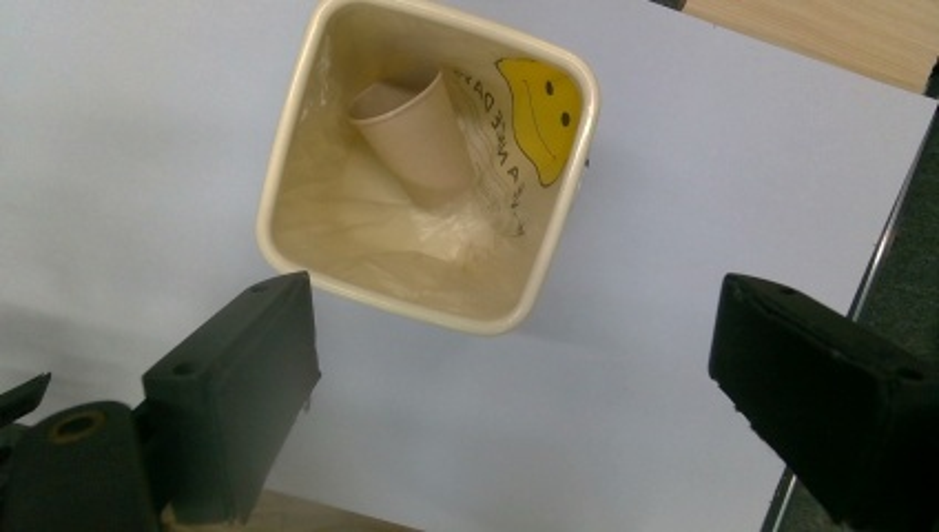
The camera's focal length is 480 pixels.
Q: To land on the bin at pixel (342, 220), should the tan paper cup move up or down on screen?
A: Down
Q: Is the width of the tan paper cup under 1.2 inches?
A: Nope
